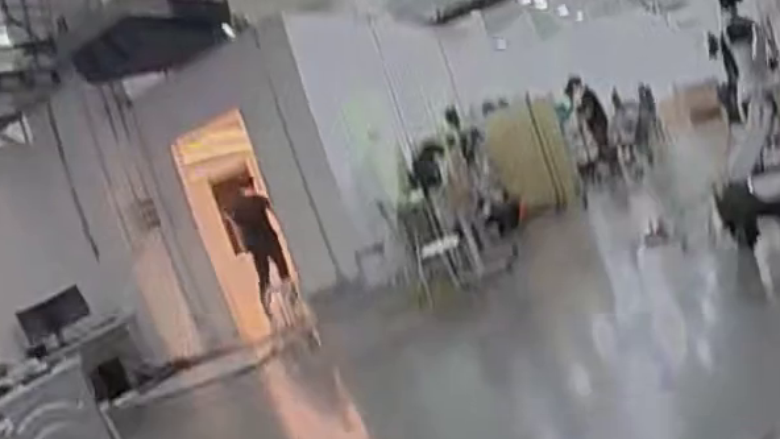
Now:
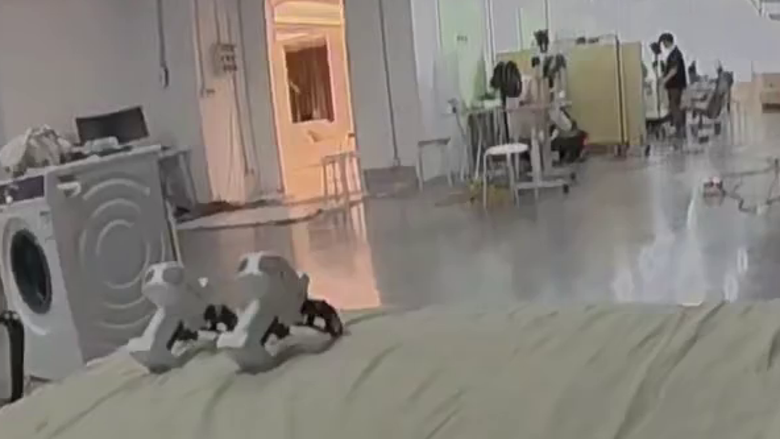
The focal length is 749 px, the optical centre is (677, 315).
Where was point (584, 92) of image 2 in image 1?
[507, 159]
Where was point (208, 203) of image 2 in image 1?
[167, 364]
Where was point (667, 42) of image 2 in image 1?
[577, 86]
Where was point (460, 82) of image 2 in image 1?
[382, 180]
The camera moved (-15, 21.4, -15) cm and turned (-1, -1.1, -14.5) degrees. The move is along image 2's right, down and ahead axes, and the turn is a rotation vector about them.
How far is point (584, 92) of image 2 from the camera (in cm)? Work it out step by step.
Match in image 1: (507, 159)
Lens distortion: small
With the camera's turn undone = (507, 159) rotated by (1, 1.1, 14.5) degrees = (567, 110)
Shift in y = 110 - 92 = 18 px
Pixels from centre = 110 - 315 = -205 px
Depth = (focal length · move down - pixels from centre · move ahead) / shift = (749 · 21.4 - (-205) · (-15)) / 18 = (16028.6 - 3075) / 18 = 12953.6 / 18 = 719.6 cm
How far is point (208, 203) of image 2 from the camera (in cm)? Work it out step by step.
Match in image 1: (167, 364)
Lens distortion: too large to triangulate
Depth by eye ≈ 669.1 cm
